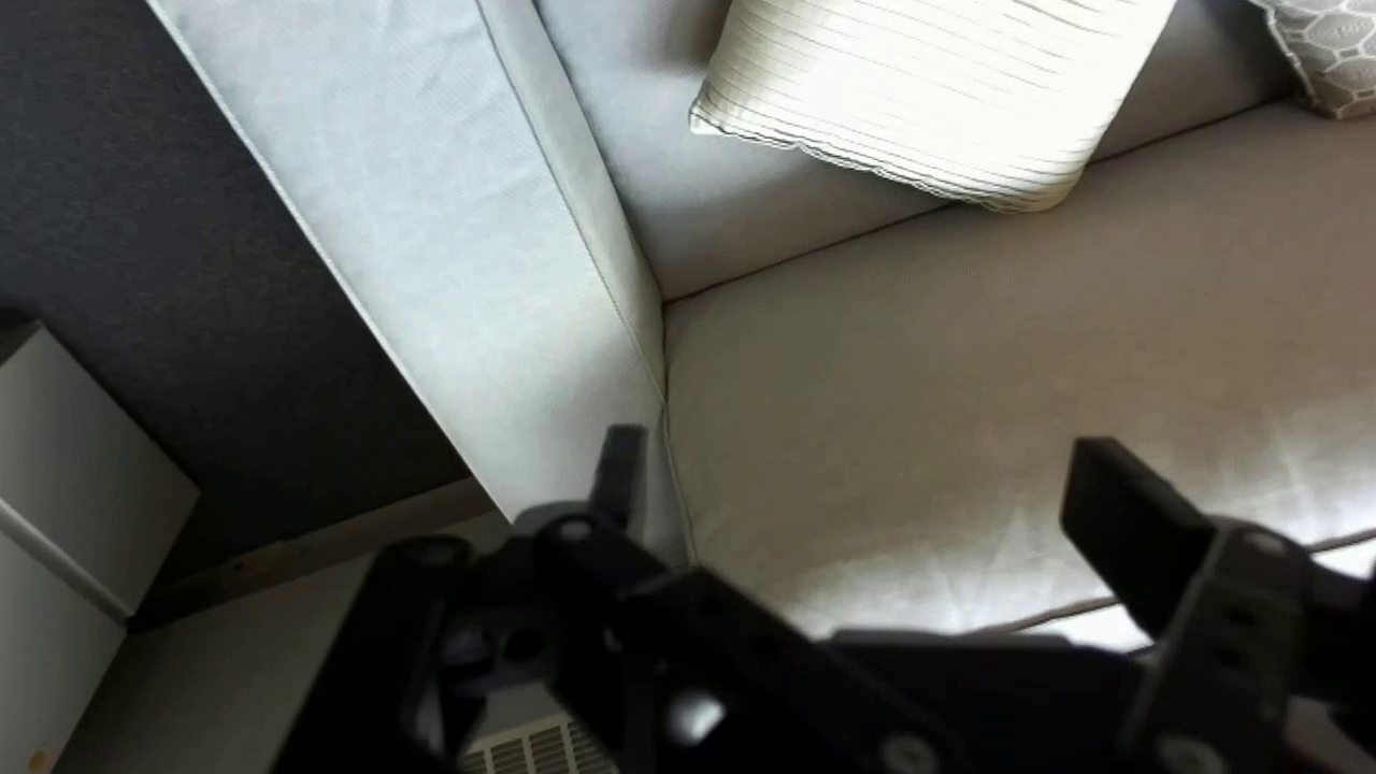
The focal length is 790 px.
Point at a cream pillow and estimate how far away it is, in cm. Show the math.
Position in the image: (935, 97)
Edges: (692, 106), (1120, 106)
Span in the image = 1120 - 692 = 428 px
Real span ≈ 39.5 cm
Depth = focal length × real span / span in the image = 790 × 39.5 / 428 = 72.9 cm
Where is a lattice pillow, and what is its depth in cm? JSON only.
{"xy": [1333, 47], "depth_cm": 72.6}
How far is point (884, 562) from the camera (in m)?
0.645
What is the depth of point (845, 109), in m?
0.675
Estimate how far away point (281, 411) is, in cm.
140.5
